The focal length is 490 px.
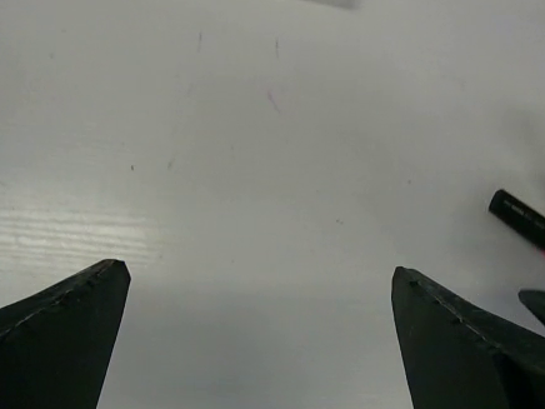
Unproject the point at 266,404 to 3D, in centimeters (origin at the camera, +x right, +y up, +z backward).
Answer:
(-0.4, -15.2, -36.8)

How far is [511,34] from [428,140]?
0.513 feet

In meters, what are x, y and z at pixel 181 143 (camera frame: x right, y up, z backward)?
(-0.069, 0.047, -0.378)

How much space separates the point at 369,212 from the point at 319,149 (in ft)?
0.222

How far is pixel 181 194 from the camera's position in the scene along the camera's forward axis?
373 mm

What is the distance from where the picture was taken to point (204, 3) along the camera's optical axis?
40.0cm

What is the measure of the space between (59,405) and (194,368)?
10.32 inches

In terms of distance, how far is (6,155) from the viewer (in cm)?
34.2

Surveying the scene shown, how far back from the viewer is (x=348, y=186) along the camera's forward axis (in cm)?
41.3

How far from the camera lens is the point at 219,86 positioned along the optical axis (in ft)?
1.290

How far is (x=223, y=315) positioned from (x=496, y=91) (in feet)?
1.100

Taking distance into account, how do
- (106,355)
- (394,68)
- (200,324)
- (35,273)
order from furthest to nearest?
(394,68)
(200,324)
(35,273)
(106,355)

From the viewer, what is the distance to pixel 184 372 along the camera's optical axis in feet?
1.163

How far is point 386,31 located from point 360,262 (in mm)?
210

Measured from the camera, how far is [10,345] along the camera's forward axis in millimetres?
87

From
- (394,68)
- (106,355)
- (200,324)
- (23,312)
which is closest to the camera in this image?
(23,312)

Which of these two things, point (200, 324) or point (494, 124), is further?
point (494, 124)

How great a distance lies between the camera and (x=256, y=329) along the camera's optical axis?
1.227ft

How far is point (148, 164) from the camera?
369 millimetres

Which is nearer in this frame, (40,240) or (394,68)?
(40,240)

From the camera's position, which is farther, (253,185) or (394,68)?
(394,68)

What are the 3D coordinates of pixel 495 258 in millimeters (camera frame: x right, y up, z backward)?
(205, -49, -446)

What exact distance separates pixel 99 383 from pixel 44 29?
1.030 ft
